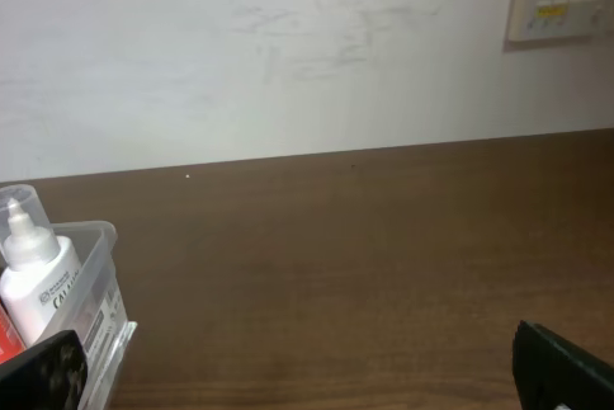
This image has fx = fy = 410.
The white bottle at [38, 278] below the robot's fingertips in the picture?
No.
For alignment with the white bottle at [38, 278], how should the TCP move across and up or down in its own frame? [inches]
Left: 5.8 inches, then down: 2.9 inches.
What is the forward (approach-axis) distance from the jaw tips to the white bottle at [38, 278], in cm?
Approximately 13.2 centimeters.
